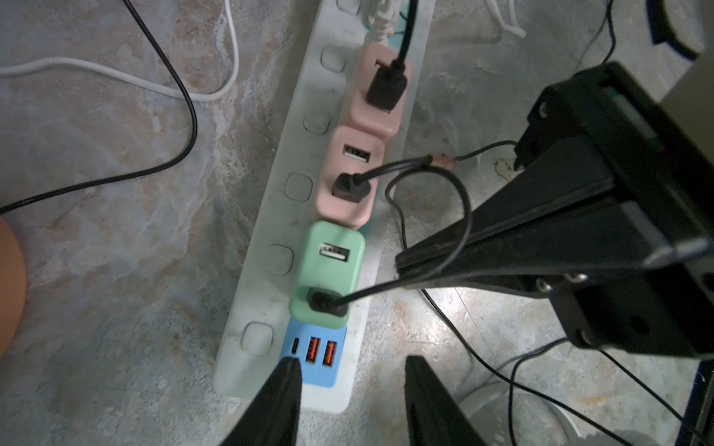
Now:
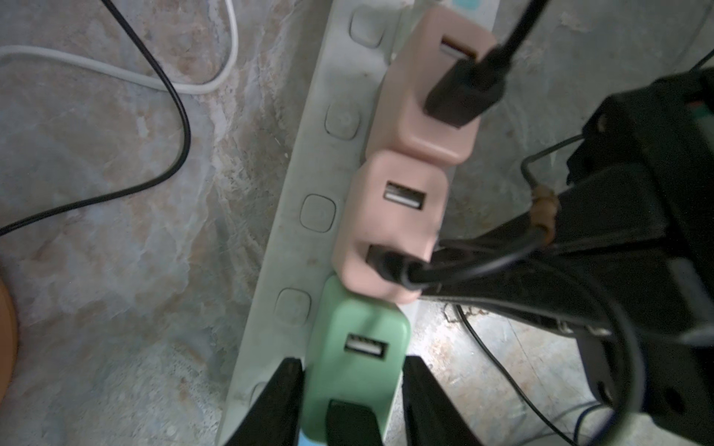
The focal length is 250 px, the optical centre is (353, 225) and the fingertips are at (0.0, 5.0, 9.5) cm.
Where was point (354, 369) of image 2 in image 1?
[326, 268]
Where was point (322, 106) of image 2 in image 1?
[301, 110]
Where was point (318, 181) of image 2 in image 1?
[298, 163]
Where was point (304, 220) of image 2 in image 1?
[288, 192]
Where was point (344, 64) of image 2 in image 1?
[317, 82]
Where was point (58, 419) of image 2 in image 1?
[55, 374]
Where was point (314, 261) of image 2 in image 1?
[296, 223]
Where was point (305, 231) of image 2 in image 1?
[289, 200]
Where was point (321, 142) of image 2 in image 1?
[300, 135]
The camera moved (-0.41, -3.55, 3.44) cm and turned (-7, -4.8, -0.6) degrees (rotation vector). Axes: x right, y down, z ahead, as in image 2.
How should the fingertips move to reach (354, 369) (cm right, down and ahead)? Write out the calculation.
In image 1: (326, 268)
Lens distortion: small
Corrected for the turn = (326, 268) rotated by (7, 4.8, 0.6) degrees = (347, 237)
Shift in y = 237 - 369 = -132 px
Pixels from centre = 237 - 225 = 12 px
Depth = (focal length * move down - pixels from centre * move ahead) / shift = (250 * (-3.55) - 12 * 3.44) / (-132) = (-887.5 - 41.28) / (-132) = -928.78 / (-132) = 7.0 cm
Right of the camera ≈ 0.0 cm
Down from the camera ≈ 3.8 cm
From the fingertips = (right, down, depth) - fingertips = (0.0, 3.8, 7.0) - (0.0, 5.0, 9.5) = (0.0, -1.2, -2.5) cm
Between the fingers? no
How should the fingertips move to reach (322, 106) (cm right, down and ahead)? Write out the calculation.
In image 1: (301, 110)
Lens distortion: small, but non-square pixels can throw off triangulation
Depth ≈ 10.9 cm
Right of the camera ≈ -1.4 cm
Down from the camera ≈ -4.9 cm
From the fingertips = (right, down, depth) - fingertips = (-1.4, -4.9, 10.9) - (0.0, 5.0, 9.5) = (-1.4, -9.9, 1.4) cm
Between the fingers? no
